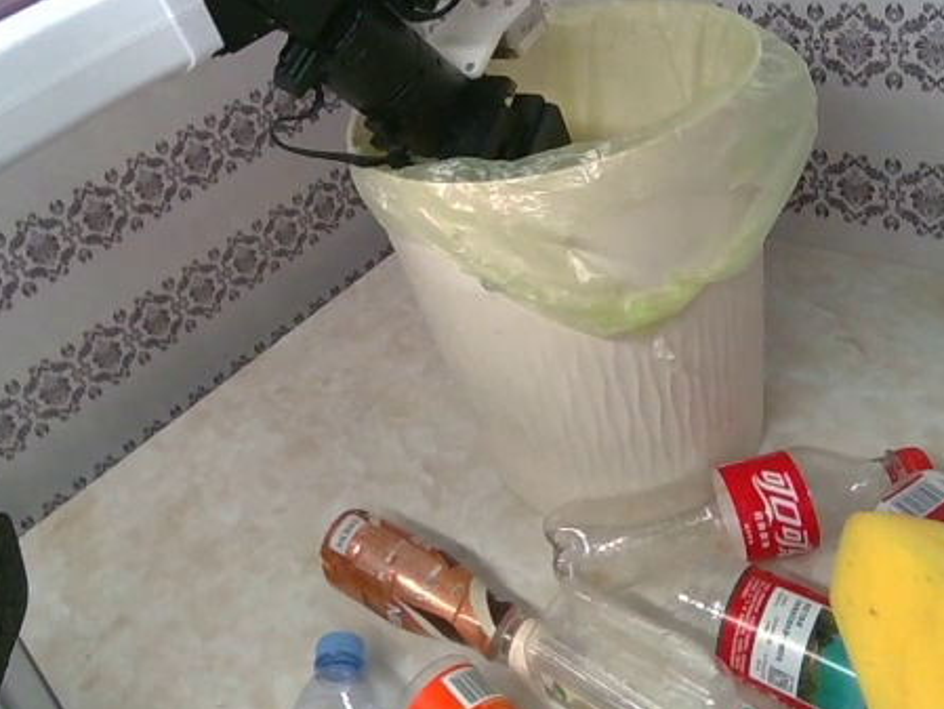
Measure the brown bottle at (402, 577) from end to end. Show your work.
Real size ≈ 13.7 cm
Edges: (327, 532), (503, 638)
Size in pixels = √((503 − 327)² + (638 − 532)²) = 205 px
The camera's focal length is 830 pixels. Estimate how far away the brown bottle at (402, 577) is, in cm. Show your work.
Distance = focal length × real size / size in pixels = 830 × 13.7 / 205 = 55.5 cm
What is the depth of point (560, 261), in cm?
43.8
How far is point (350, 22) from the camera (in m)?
0.42
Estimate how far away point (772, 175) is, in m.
0.43
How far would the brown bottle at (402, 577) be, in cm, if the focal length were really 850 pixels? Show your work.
Distance = focal length × real size / size in pixels = 850 × 13.7 / 205 = 56.8 cm
